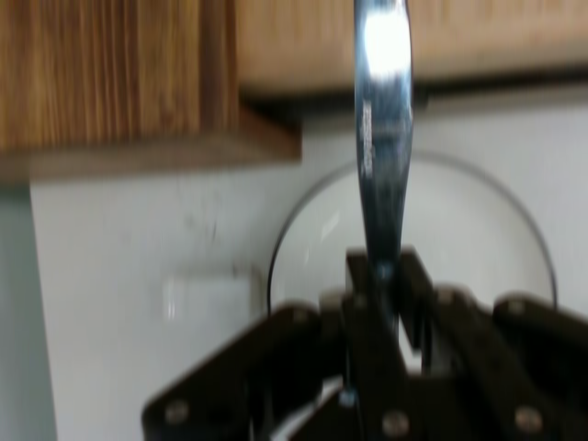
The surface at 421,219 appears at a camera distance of 15.0in.
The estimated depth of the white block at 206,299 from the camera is 16.4in.
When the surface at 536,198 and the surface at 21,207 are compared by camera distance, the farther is the surface at 21,207.
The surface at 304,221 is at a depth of 15.1in.
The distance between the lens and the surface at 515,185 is 14.7in.
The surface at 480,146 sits 14.9in from the camera.
